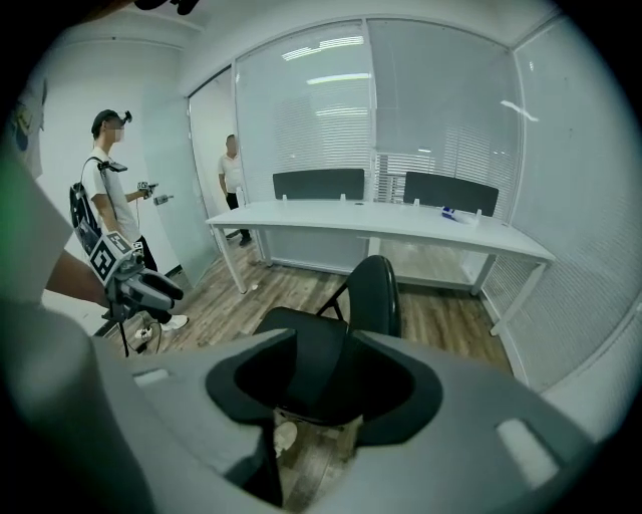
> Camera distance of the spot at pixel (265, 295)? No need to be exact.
134 cm, roughly.
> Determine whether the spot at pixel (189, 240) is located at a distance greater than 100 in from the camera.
no
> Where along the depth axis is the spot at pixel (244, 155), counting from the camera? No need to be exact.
121 cm.
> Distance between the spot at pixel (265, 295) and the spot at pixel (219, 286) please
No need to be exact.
Around 61 cm, point to point.
